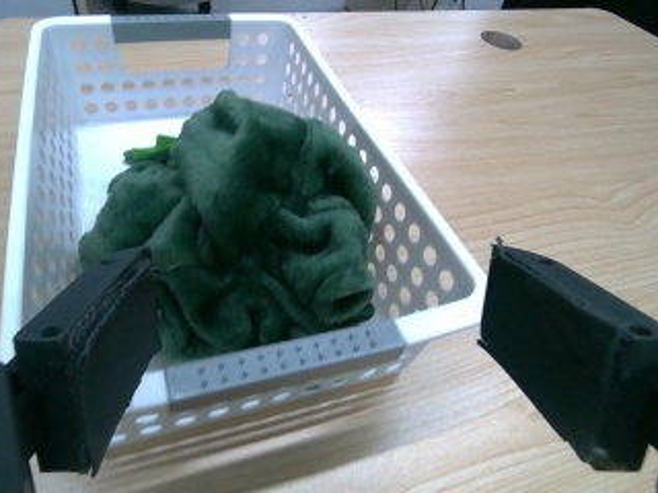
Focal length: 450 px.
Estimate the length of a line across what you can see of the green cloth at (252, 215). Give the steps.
Physical size ≈ 14.5 cm
Opposite edges: (81, 250), (373, 191)
Size in the image = √((373 - 81)² + (250 - 191)²) = 298 px
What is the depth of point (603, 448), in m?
0.068
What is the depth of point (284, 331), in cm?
21.4
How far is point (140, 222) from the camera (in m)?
0.200
